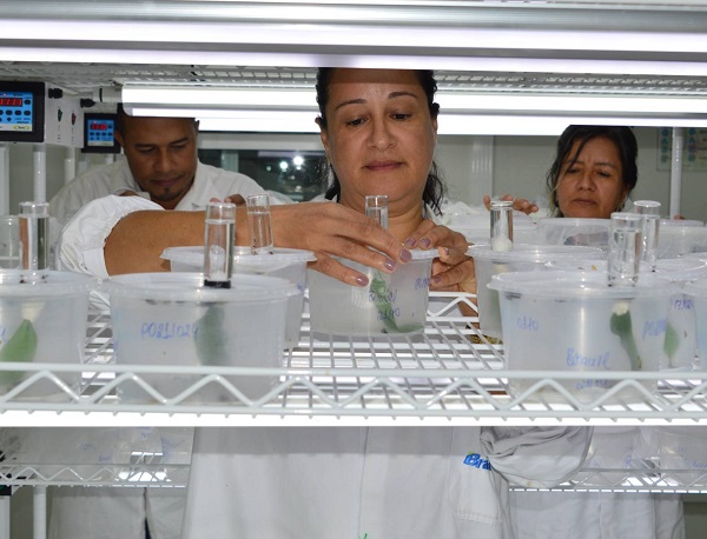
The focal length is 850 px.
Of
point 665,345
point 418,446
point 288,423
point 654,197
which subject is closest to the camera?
point 288,423

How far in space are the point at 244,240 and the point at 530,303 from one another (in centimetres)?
38

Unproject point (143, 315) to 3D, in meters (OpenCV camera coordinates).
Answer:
(-0.18, 0.04, 0.71)

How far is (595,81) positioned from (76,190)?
247 centimetres

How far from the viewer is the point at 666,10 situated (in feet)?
2.45

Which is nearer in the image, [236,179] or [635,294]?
[635,294]

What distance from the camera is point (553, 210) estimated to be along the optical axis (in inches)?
103

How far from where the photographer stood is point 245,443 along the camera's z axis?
1.36 m

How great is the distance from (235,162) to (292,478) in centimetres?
418

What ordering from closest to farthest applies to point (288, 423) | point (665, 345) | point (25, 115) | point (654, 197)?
point (288, 423), point (665, 345), point (25, 115), point (654, 197)

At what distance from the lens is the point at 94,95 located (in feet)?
7.34

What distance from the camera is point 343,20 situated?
74cm

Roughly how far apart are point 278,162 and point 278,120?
3.46 m

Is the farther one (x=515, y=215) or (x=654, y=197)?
(x=654, y=197)

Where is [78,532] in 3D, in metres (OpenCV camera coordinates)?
(-0.76, 0.72, 2.34)

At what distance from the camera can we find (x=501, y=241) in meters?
1.01

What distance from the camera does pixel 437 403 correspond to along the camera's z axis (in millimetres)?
708

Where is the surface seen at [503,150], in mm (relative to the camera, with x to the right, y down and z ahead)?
(943, -751, 5336)

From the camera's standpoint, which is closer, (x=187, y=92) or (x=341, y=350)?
(x=341, y=350)

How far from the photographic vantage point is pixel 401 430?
1326mm

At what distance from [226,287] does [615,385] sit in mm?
334

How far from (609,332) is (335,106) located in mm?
776

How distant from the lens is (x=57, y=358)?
75 cm
